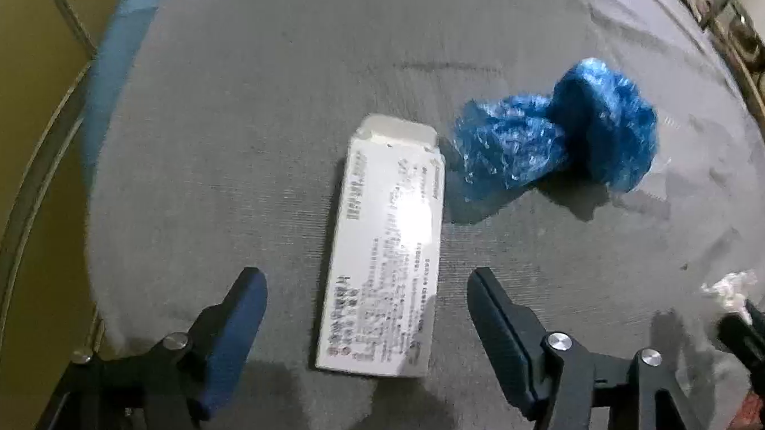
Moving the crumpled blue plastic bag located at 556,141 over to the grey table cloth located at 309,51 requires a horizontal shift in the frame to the left.
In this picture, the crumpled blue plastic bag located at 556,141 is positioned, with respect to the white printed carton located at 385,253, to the right.
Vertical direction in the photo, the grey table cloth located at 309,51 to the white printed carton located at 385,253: down.
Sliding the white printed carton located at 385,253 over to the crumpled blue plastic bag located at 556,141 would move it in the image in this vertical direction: up.
